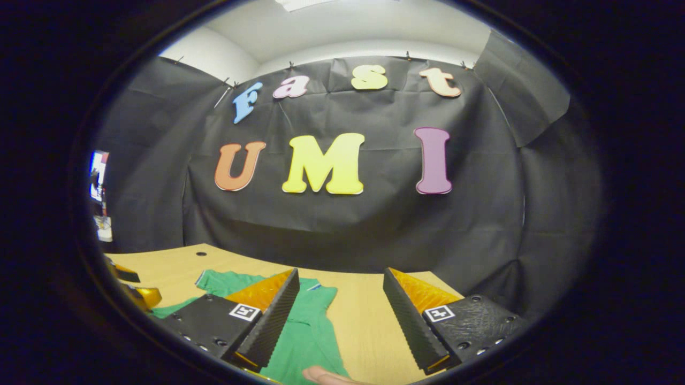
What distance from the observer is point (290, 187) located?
71.1cm

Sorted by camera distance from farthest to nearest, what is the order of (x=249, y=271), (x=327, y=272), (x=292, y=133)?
(x=292, y=133) > (x=327, y=272) > (x=249, y=271)

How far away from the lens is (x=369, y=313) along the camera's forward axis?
0.345 m

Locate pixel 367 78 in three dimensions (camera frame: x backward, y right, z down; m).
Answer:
(-0.719, 0.129, -0.751)

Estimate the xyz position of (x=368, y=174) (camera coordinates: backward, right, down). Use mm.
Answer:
(-664, 96, -102)

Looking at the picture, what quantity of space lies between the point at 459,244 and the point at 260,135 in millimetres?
1119

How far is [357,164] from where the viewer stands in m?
0.683

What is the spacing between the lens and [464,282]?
19.67 inches

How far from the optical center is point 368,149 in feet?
2.246

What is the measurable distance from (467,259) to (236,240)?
1067 mm

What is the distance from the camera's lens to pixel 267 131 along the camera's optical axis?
0.789 metres

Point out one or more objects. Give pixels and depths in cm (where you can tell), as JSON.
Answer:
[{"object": "shirt", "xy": [305, 331]}, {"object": "table", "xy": [370, 315], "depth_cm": 33.1}]

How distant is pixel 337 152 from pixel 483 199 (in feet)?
2.174

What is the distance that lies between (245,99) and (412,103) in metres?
1.076

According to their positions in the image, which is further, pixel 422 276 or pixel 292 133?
pixel 292 133

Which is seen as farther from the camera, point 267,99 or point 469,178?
point 267,99

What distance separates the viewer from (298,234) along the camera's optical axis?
2.218ft

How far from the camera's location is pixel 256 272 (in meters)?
0.541
